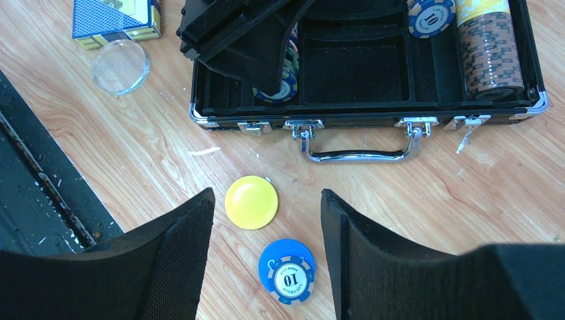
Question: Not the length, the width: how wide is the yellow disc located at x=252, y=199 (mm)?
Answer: It's about 49mm across.

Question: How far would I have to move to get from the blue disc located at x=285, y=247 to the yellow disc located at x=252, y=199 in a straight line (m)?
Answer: roughly 0.052m

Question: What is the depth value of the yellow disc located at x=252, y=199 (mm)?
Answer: It's 267mm away.

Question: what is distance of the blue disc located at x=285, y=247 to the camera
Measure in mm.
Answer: Approximately 256mm.

